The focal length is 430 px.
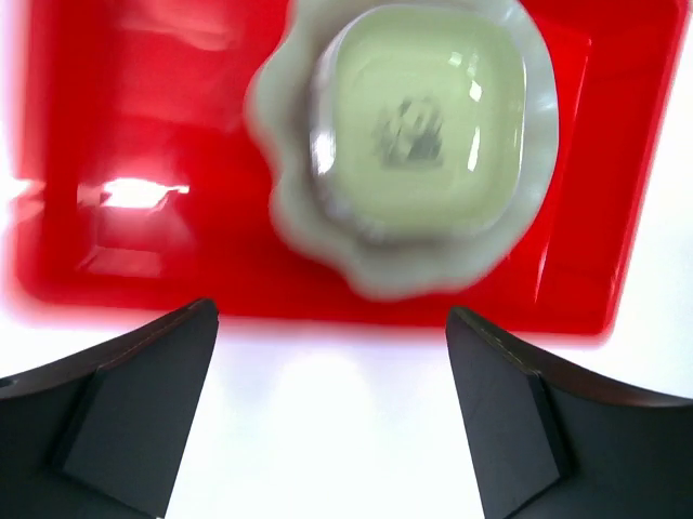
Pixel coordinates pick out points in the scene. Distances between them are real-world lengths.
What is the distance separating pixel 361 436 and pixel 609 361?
307 millimetres

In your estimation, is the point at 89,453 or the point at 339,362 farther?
the point at 339,362

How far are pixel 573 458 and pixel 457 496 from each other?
444 millimetres

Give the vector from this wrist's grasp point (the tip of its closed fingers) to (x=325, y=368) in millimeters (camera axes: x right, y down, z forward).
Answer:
(-12, 74, 220)

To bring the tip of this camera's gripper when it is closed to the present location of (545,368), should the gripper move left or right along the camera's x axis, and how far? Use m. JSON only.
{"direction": "right", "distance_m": 0.047}

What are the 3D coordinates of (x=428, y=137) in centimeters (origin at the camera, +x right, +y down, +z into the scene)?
(6.1, -9.4, 31.9)

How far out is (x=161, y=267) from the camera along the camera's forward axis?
0.30 m

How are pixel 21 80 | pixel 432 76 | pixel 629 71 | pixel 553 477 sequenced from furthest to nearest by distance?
pixel 629 71 > pixel 432 76 > pixel 21 80 > pixel 553 477

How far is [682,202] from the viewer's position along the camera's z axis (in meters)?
0.48

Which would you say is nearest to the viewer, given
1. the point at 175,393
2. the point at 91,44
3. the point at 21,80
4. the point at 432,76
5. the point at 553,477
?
the point at 553,477

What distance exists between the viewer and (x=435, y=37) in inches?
11.74

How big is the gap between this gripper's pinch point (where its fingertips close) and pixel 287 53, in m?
0.17

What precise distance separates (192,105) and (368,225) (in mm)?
150

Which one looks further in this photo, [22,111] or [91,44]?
[91,44]

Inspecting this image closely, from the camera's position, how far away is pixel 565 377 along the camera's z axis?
0.265ft

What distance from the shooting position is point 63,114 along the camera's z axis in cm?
22.9

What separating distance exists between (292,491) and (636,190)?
392mm

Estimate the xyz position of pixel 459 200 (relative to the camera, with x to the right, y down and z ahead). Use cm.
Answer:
(8.8, -4.9, 32.9)

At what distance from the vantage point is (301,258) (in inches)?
13.30

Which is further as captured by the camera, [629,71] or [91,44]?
[629,71]

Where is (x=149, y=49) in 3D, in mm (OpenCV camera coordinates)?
(-132, -144, 283)

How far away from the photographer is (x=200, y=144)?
304 mm

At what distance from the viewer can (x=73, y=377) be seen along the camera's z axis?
78mm

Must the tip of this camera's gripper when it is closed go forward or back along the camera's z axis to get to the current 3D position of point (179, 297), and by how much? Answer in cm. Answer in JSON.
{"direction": "forward", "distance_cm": 12.5}

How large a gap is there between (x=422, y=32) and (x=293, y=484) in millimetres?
383

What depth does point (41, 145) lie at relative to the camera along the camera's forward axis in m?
0.22

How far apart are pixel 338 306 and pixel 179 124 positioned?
0.17 meters
